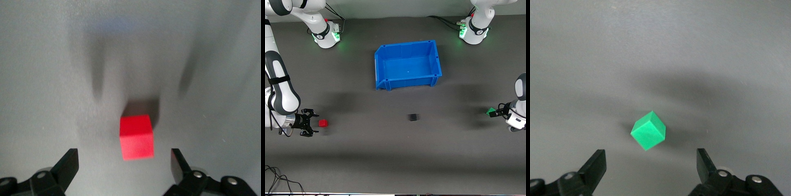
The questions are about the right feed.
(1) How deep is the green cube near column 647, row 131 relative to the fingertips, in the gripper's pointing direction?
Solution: That'd be 5.1 cm.
